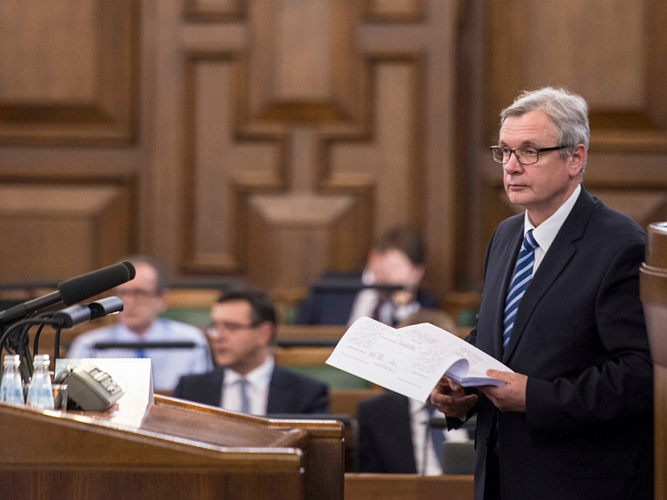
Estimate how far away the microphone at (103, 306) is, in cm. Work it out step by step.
Edges: (90, 311), (122, 302)
Physical size parallel to the image plane ≈ 7.4 cm
Size in the image = √((122 − 90)² + (311 − 302)²) = 33 px
Focal length ≈ 4100 px
Depth = focal length × physical size / size in the image = 4100 × 7.4 / 33 = 919.4 cm
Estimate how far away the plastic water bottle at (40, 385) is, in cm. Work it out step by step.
Edges: (40, 354), (40, 408)
Physical size parallel to the image plane ≈ 11.7 cm
Size in the image = 408 − 354 = 54 px
Depth = focal length × physical size / size in the image = 4100 × 11.7 / 54 = 888.3 cm
